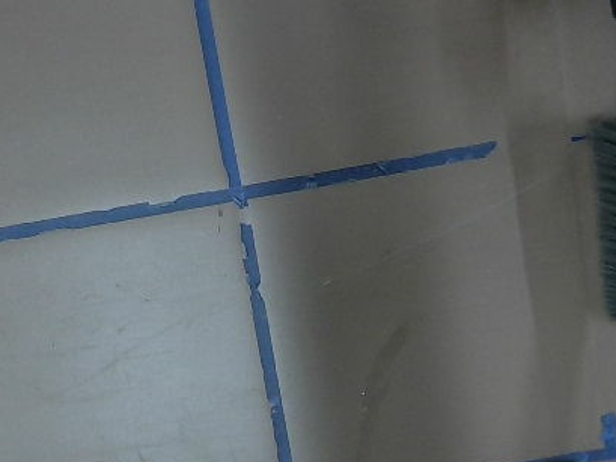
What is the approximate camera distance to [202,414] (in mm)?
514

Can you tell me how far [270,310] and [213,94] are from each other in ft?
0.53

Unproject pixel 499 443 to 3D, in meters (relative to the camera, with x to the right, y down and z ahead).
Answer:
(0.142, 0.158, 0.530)

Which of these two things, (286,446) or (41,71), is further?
(286,446)

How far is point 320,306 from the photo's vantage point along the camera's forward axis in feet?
1.67

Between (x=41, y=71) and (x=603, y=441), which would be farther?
(x=603, y=441)

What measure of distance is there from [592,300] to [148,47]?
0.37 metres

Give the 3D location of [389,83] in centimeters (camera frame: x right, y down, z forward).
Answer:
(5.7, -10.3, 49.0)

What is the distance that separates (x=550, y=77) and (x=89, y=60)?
32.1 cm

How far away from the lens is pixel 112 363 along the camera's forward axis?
0.50 m

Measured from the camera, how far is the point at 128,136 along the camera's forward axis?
1.587 feet

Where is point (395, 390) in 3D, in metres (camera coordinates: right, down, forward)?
(0.064, 0.118, 0.520)

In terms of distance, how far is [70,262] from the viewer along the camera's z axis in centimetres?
49.3

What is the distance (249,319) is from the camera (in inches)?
19.93

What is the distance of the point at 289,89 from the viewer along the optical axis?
48.7 centimetres

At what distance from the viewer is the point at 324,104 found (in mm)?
490

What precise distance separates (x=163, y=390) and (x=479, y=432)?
0.24 meters

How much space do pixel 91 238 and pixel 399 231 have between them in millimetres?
222

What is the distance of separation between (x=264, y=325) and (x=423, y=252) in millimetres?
127

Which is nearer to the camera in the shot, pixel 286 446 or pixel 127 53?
pixel 127 53

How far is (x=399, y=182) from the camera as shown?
500 millimetres
